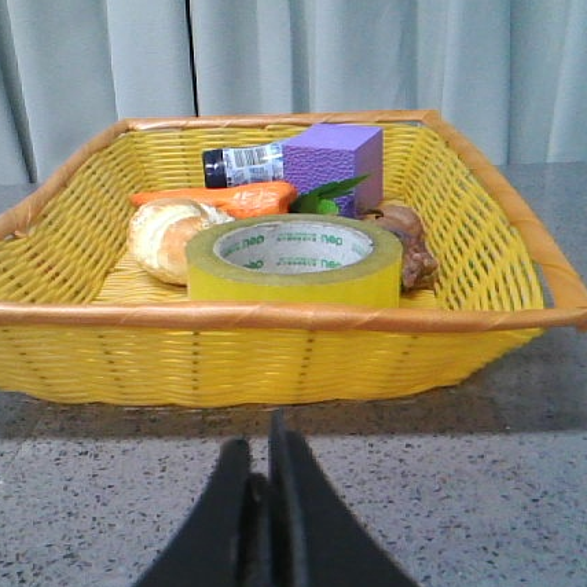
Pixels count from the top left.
Question: Forward distance along the tool axis, fingertips to the tape near x=294, y=257?
[A] 69.1 centimeters
[B] 43.7 centimeters
[C] 27.7 centimeters
Answer: C

Question: The yellow basket near x=121, y=336 is to the right of the end effector, true?
[A] Yes
[B] No
Answer: B

Question: Given the gripper's current pointing direction, how far ahead of the fingertips is the carrot near x=261, y=198?
[A] 20.0 centimeters
[B] 39.4 centimeters
Answer: B

Question: how far do I still have to push forward to be even with the yellow basket near x=121, y=336
[A] 9.6 centimeters
[B] 16.0 centimeters
Answer: B

Question: Please report the left/right offset of the tape near x=294, y=257 from the gripper. In centimeters, please.
Answer: 1.9 centimeters to the right

